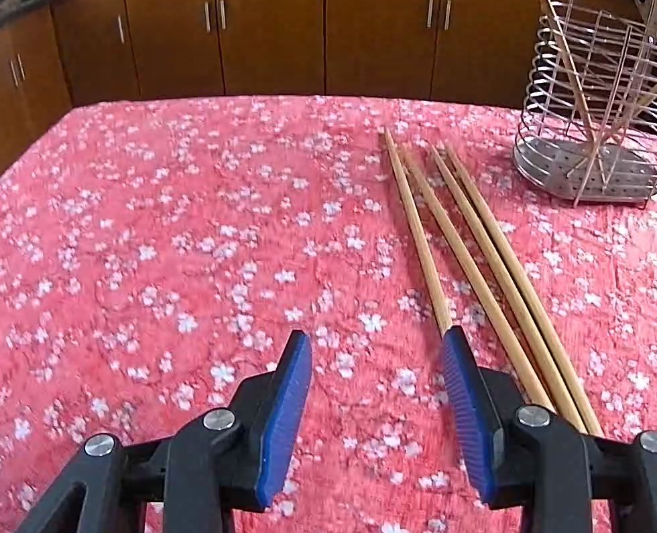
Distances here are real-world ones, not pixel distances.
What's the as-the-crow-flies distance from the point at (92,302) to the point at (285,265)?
12 cm
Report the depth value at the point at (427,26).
116 cm
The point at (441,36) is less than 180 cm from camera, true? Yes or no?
Yes
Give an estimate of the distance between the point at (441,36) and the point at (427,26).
6 cm
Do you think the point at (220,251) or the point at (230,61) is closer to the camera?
The point at (220,251)
